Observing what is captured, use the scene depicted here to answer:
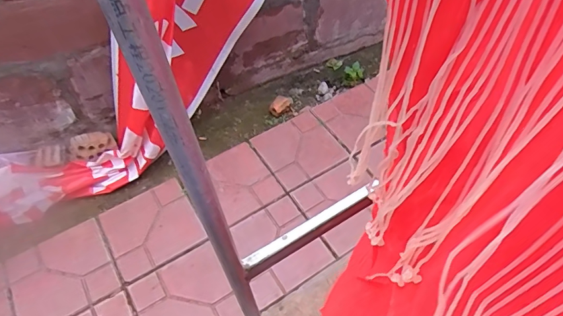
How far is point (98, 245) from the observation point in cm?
136.5

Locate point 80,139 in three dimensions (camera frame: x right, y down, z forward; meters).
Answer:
(-0.746, -0.070, 1.498)

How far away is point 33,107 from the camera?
4.596 ft

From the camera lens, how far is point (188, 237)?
1371mm

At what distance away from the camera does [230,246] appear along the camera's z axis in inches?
19.65

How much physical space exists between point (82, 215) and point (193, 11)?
2.797 ft

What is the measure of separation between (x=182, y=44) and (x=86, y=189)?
64.0cm

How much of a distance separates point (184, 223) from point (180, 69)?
566 millimetres

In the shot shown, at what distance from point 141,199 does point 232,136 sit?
0.44 m

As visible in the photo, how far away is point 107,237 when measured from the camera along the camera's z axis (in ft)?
4.59

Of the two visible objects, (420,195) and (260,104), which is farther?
(260,104)

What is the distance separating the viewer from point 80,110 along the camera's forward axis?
1483 millimetres

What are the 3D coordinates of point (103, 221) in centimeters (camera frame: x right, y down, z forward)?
(-62.8, 22.5, 143.1)

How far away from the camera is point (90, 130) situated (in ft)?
5.09

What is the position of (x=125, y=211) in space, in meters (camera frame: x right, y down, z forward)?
(-0.558, 0.190, 1.444)

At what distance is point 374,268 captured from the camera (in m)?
0.32

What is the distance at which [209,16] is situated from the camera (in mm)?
1450

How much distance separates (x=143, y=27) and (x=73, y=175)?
55.15 inches

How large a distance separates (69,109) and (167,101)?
1357mm

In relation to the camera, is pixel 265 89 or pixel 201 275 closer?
pixel 201 275

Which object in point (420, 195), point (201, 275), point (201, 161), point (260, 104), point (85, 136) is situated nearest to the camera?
point (420, 195)

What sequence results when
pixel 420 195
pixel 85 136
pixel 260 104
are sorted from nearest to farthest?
1. pixel 420 195
2. pixel 85 136
3. pixel 260 104

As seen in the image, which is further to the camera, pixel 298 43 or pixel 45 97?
pixel 298 43
